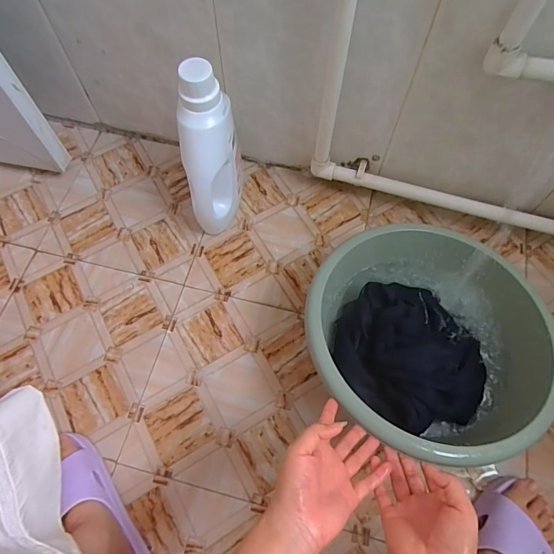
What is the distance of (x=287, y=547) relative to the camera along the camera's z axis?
33.2 cm

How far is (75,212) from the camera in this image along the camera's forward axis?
0.761m

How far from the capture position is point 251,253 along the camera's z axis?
730 mm

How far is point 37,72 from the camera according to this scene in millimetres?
757

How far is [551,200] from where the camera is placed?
2.276 ft

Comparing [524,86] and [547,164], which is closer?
[524,86]

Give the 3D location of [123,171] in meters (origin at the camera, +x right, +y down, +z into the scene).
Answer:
(-0.313, -0.215, 0.798)

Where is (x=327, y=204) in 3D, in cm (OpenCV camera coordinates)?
(10.0, -14.3, 76.9)

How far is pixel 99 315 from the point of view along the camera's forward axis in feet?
2.243

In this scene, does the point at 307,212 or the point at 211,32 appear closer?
the point at 211,32

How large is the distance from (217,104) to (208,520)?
598 mm

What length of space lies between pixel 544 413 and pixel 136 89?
81.7 cm

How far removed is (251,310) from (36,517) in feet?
1.350

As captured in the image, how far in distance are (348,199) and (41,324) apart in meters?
0.606

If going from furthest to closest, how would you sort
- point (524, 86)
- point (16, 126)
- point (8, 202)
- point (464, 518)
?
point (8, 202) > point (16, 126) > point (524, 86) > point (464, 518)

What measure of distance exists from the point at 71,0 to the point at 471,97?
2.039ft

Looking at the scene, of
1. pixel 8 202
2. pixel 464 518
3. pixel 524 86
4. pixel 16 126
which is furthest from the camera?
pixel 8 202

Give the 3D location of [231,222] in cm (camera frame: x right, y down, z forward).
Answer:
(-8.7, -10.5, 75.2)

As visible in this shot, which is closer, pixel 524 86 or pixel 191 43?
pixel 524 86

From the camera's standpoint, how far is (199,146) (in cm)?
58.8

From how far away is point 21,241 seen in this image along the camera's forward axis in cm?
74.5

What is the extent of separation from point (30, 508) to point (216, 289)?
1.381ft

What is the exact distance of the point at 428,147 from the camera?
667mm
